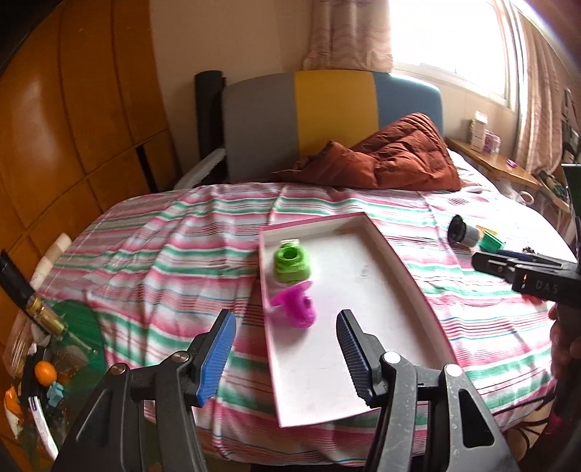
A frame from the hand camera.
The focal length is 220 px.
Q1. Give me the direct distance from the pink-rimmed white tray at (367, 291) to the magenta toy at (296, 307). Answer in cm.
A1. 10.5 centimetres

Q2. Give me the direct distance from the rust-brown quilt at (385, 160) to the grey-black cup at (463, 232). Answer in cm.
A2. 30.4 centimetres

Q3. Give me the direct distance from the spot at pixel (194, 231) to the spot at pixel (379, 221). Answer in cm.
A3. 37.4 centimetres

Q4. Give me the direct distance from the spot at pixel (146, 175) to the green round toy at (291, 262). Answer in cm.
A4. 120.5 centimetres

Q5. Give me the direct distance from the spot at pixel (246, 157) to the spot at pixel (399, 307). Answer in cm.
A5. 100.7 centimetres

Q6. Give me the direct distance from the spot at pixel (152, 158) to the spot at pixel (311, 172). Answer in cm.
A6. 109.3 centimetres

